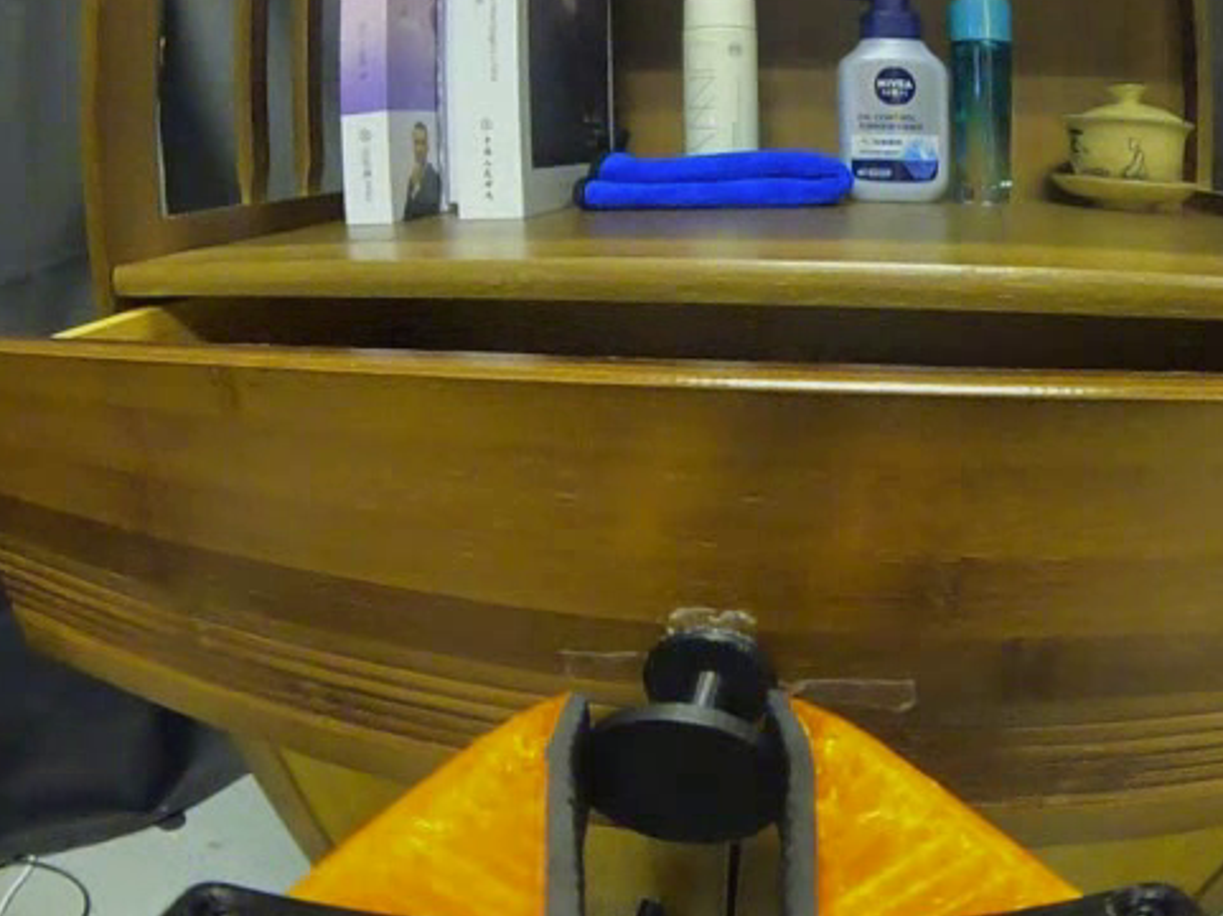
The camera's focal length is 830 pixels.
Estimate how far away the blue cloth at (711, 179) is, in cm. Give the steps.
True span: about 13.6 cm
Endpoints: (585, 182), (850, 177)
Apparent span = sqrt((850 - 585)^2 + (182 - 177)^2) = 265 px
Depth = focal length * true span / apparent span = 830 * 13.6 / 265 = 42.6 cm
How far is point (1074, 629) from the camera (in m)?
0.14
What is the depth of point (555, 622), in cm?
16.7
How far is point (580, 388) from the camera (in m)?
0.15
